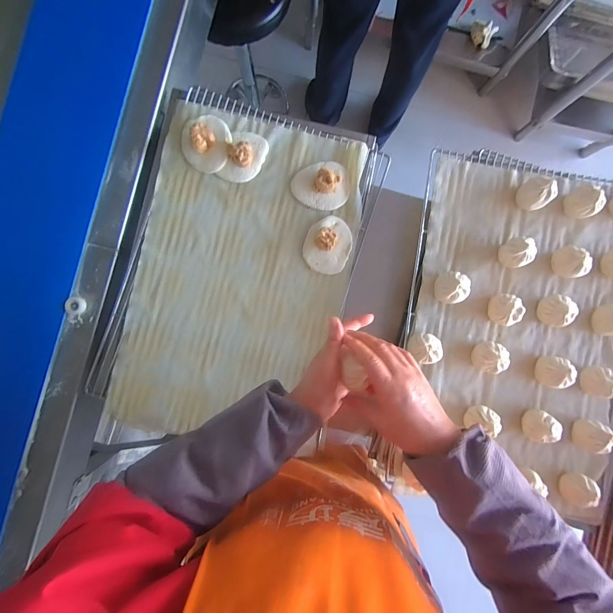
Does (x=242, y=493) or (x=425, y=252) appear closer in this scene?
(x=242, y=493)

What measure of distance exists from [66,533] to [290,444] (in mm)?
214

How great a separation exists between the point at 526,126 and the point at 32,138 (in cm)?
177.9

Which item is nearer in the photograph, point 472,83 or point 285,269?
point 285,269

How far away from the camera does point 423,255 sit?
1.738ft

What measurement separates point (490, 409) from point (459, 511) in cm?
27.3

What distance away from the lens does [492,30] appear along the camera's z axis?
3.924 feet

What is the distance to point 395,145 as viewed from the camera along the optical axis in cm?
165.8

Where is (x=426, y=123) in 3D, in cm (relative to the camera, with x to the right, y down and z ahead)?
(63.0, -95.8, 156.8)

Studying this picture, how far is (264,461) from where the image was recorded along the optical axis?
33.2 cm

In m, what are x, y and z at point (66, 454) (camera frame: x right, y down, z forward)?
(-0.457, 0.282, 0.571)

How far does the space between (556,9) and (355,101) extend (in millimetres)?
702

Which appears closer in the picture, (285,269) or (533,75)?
(285,269)

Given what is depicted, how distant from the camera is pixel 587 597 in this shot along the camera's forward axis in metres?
0.258

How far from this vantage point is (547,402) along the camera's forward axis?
1.739ft

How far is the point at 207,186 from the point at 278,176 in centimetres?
13.2

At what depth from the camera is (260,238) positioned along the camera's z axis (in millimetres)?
561

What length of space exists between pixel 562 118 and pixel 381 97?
89.8 centimetres

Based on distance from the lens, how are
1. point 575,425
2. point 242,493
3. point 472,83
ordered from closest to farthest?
point 242,493 → point 575,425 → point 472,83

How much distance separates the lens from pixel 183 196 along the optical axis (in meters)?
0.555

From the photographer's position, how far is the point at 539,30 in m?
1.101

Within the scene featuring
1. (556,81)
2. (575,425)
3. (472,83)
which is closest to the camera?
(575,425)

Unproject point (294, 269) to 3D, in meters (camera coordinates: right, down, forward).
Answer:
(-0.023, -0.068, 0.561)
